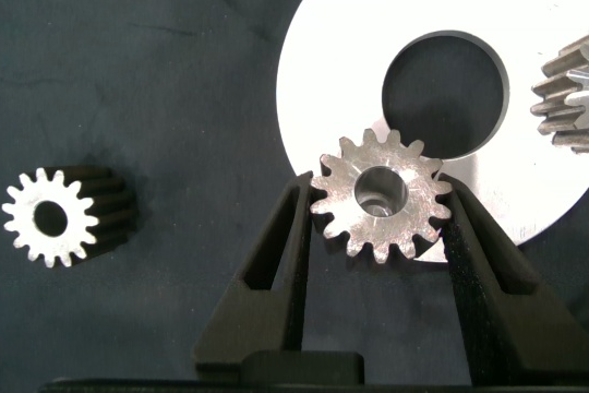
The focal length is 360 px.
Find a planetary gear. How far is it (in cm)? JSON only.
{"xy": [72, 211], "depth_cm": 14.2}
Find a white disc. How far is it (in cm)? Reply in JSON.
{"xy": [527, 176], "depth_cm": 14.1}
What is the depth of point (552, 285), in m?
0.16
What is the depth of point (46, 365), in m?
0.18
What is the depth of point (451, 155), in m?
0.15
